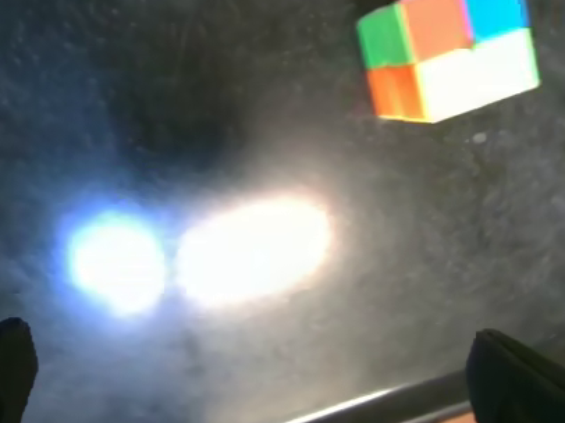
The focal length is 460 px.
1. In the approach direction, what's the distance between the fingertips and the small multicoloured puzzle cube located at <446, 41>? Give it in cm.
Approx. 11cm
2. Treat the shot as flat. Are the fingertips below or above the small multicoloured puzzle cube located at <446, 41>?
Below
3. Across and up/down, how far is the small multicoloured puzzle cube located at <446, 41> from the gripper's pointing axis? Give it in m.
Right by 0.07m, up by 0.04m
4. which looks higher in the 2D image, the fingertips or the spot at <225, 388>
The fingertips
